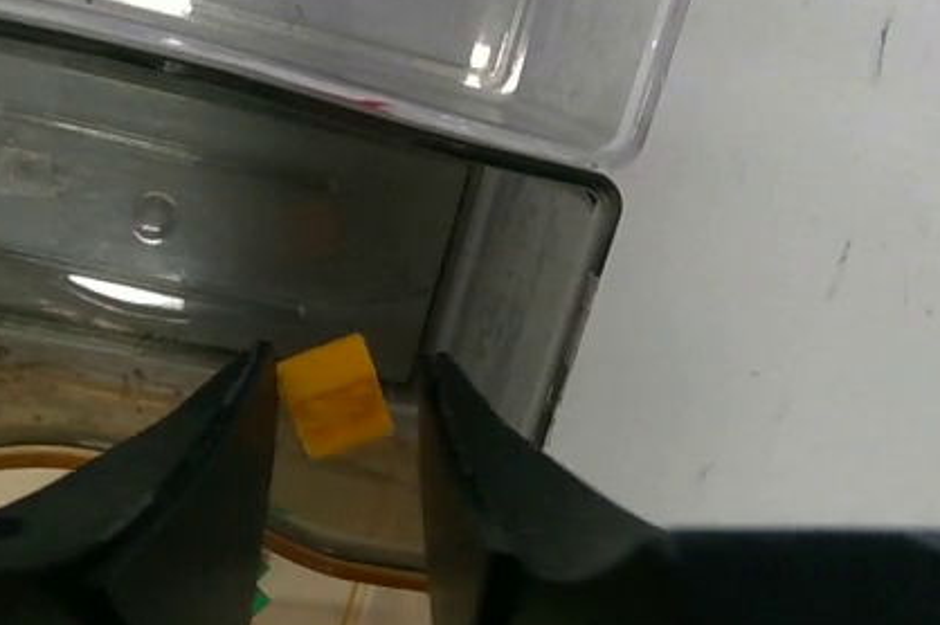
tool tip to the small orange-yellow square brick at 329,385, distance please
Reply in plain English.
Roughly 0.6 cm.
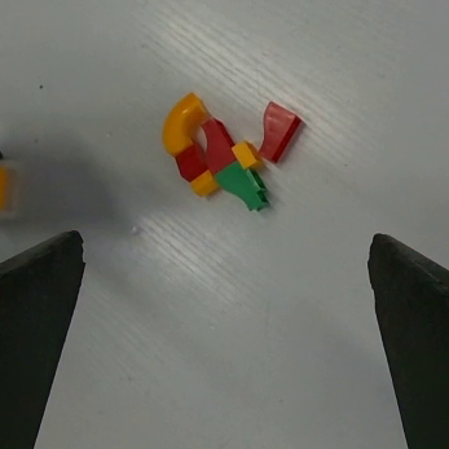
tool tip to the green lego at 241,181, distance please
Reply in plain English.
Roughly 16.1 cm.
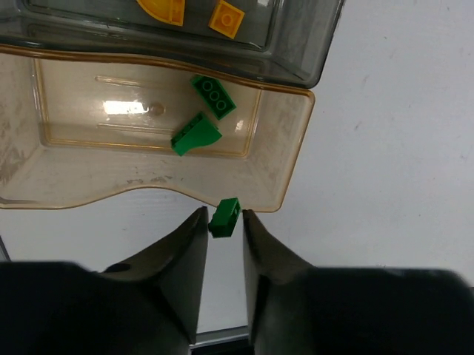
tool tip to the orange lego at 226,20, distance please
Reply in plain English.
Roughly 11.5 cm.
